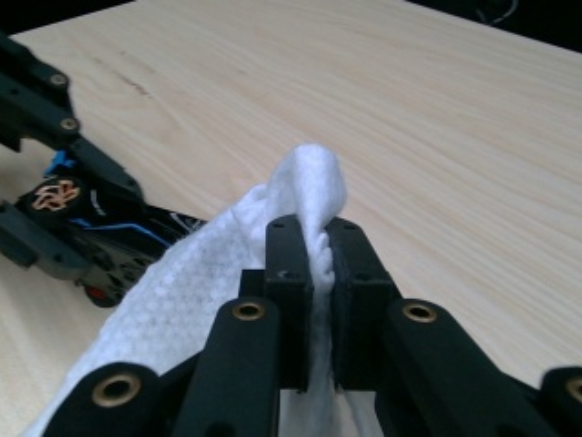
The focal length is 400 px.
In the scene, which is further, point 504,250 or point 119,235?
point 504,250

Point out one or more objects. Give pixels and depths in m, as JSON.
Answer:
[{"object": "white wipe", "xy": [195, 292], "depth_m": 0.118}]

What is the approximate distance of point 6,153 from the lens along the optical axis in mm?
259

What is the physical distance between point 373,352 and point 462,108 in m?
0.285

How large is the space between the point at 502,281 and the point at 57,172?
21.2 cm

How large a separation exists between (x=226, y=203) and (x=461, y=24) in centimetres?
35.1

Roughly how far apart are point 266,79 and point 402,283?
0.218m

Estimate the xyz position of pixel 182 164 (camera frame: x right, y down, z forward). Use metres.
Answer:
(-0.071, -0.035, 0.256)

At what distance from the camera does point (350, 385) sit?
78 mm

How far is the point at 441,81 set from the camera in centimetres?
34.0

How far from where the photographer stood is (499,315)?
0.188 meters

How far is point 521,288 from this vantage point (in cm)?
19.9

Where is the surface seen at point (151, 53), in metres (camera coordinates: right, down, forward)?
(-0.132, -0.156, 0.367)

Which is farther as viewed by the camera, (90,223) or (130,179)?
(130,179)

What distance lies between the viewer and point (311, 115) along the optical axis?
0.984ft

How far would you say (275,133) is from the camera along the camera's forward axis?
28.2cm

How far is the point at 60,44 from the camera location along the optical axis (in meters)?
0.379

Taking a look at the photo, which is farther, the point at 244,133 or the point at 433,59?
the point at 433,59
